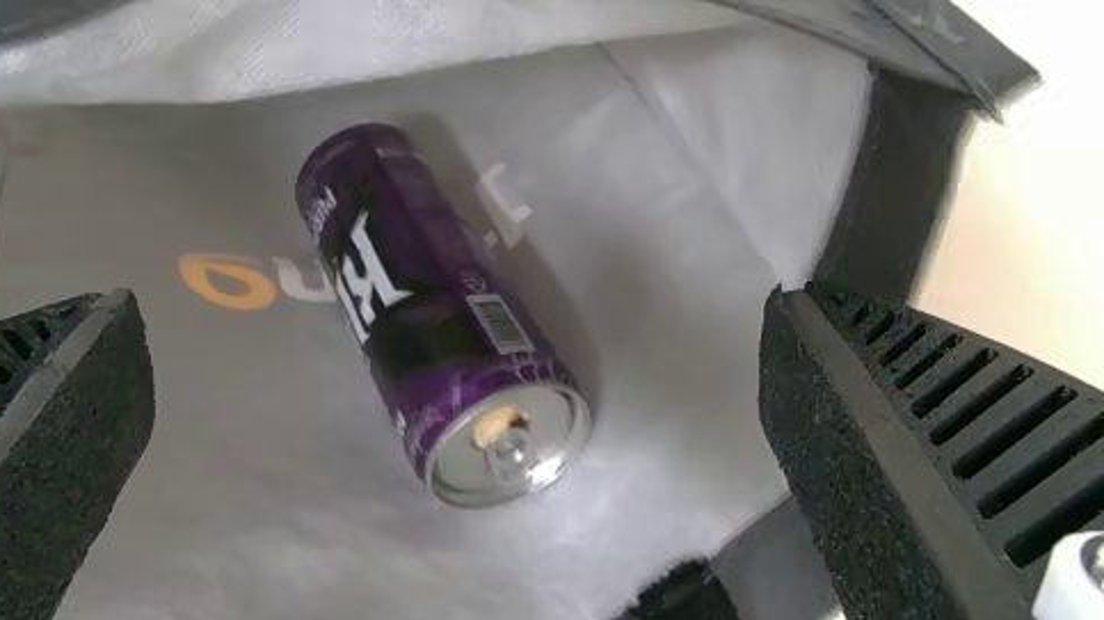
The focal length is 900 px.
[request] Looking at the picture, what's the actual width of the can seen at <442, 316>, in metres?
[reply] approximately 0.051 metres
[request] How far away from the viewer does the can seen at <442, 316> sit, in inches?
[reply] approximately 11.0 inches
